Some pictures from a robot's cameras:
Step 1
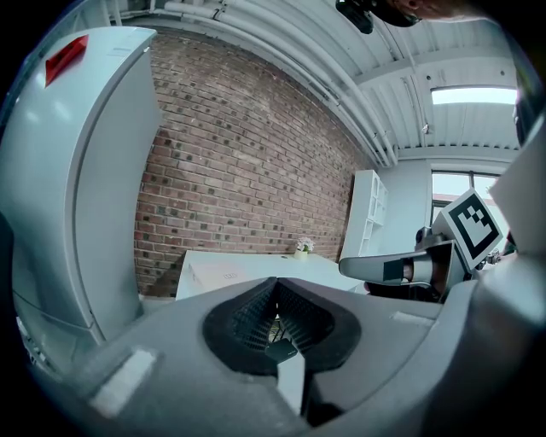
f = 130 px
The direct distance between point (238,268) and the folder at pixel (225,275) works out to 0.094 m.
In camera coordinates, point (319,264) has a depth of 1.004 m.
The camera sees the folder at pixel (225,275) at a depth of 0.464 m.
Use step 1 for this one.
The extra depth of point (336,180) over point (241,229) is 0.543 m.
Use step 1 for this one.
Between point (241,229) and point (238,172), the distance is 0.404 m.
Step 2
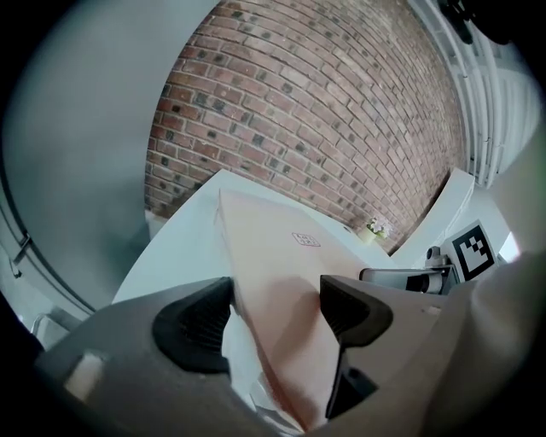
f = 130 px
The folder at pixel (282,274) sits 0.096 m from the camera.
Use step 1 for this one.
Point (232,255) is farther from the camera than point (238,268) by 0.294 m.
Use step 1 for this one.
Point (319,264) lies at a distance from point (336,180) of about 1.041 m.
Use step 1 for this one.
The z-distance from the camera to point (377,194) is 1.557 m.
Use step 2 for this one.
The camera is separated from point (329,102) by 0.398 m.
